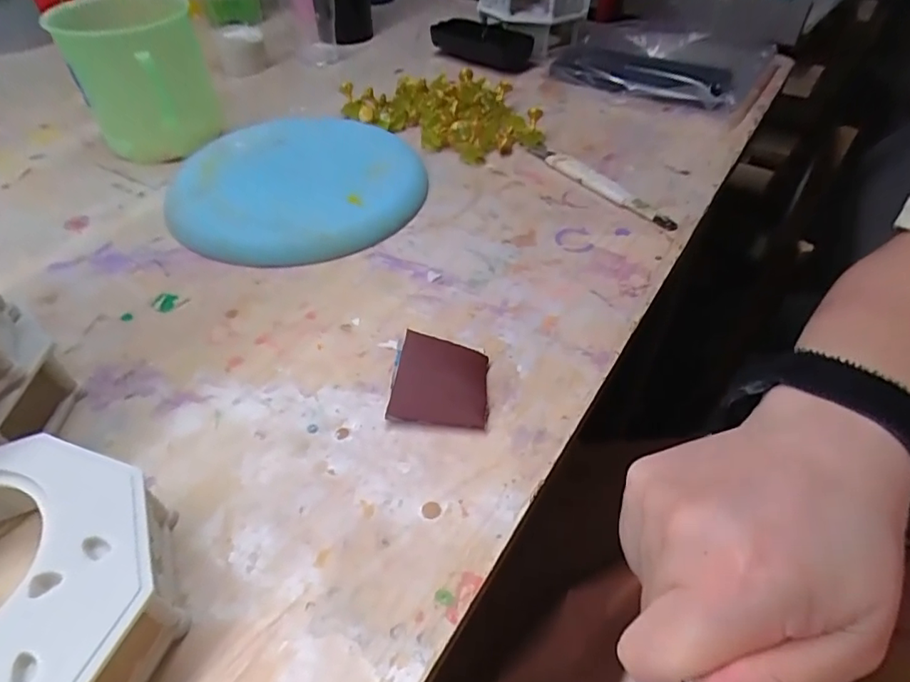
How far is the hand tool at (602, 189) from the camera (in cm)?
40.6
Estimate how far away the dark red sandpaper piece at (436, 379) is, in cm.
27.1
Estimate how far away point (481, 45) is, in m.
0.566
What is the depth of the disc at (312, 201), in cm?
39.3
